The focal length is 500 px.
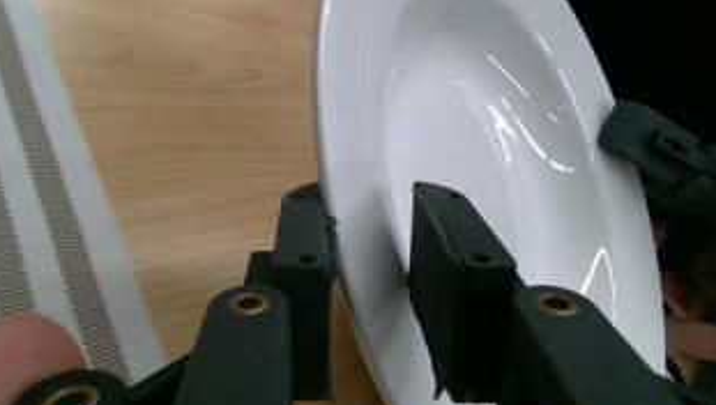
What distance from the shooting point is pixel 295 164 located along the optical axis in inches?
11.82

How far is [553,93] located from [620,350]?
0.183 m

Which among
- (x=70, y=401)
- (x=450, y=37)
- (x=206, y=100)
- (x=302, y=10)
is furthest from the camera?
(x=302, y=10)

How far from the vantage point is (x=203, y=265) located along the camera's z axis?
0.215m

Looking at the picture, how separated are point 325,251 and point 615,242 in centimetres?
19.1

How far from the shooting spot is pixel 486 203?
0.660 ft

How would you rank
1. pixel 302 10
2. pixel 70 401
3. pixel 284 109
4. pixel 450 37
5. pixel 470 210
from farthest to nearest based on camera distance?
1. pixel 302 10
2. pixel 284 109
3. pixel 450 37
4. pixel 470 210
5. pixel 70 401

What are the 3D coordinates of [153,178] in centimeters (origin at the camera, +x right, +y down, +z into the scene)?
(-9.5, -1.1, 22.4)

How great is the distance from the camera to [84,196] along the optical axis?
19.5 centimetres

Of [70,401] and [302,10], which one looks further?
[302,10]

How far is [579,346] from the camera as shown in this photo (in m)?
0.064

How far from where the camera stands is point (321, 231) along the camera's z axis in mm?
85

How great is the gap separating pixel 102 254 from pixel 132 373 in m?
0.048

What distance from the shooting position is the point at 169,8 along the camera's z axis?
1.007 ft

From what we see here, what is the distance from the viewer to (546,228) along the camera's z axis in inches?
8.85

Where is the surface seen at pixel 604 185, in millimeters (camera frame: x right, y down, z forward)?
(111, -8, 232)

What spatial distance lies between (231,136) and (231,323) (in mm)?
227

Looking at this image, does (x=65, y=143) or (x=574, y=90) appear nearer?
(x=65, y=143)

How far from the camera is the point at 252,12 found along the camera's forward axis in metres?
0.373

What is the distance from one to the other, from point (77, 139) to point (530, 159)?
0.653ft

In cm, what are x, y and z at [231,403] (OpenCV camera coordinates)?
(-1.3, 2.1, 5.1)

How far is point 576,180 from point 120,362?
0.202 metres

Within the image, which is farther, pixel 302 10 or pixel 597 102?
pixel 302 10
